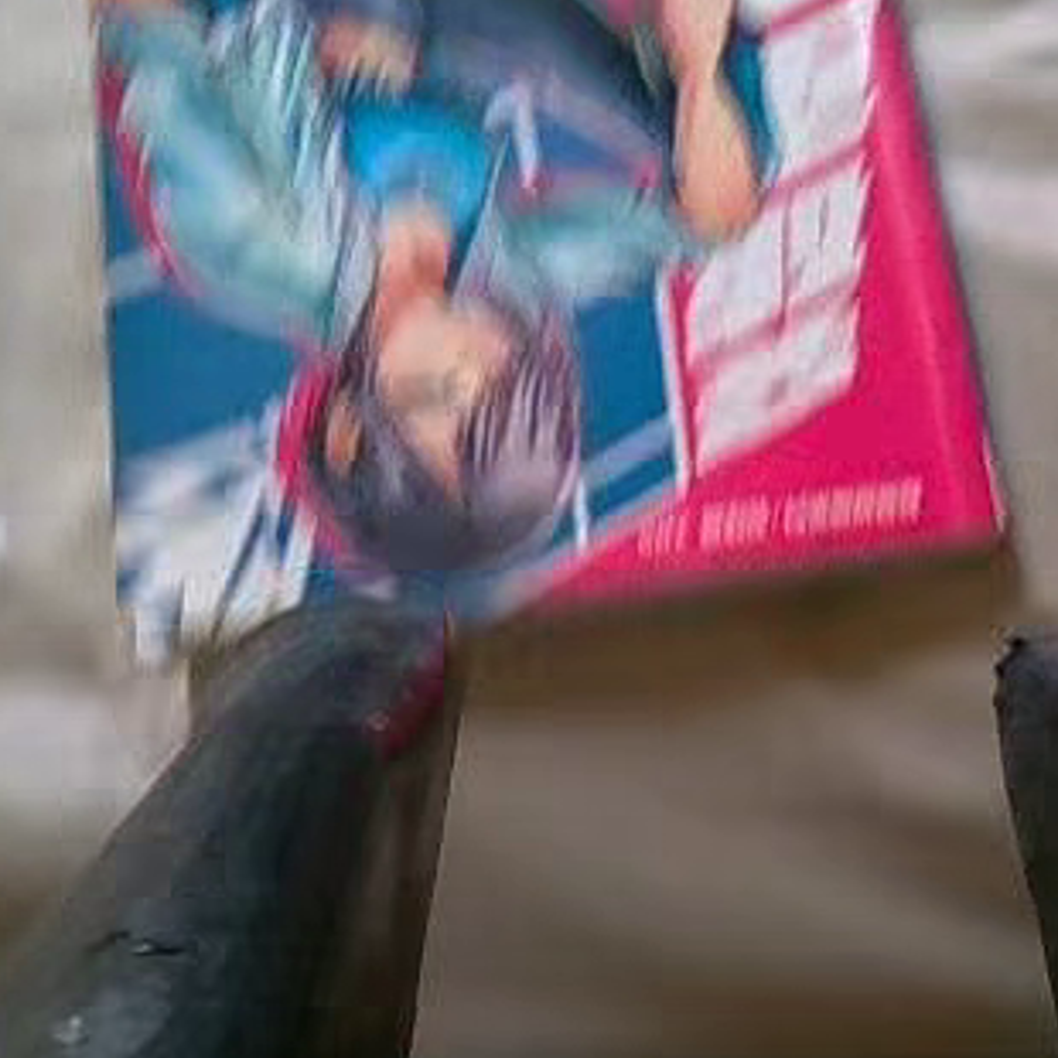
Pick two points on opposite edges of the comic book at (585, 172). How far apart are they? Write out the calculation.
Actual size: about 14.3 cm
Endpoints: (107, 236), (919, 128)
Size in the image = sqrt((919 - 107)^2 + (236 - 128)^2) = 819 px
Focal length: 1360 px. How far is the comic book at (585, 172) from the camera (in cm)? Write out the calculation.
Distance from the camera = focal length * actual size / size in the image = 1360 * 14.3 / 819 = 23.7 cm
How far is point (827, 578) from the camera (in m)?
0.23
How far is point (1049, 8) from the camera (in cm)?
24.8
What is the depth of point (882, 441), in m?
0.23
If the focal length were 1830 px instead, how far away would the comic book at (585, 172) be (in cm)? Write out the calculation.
Distance from the camera = focal length * actual size / size in the image = 1830 * 14.3 / 819 = 32.0 cm
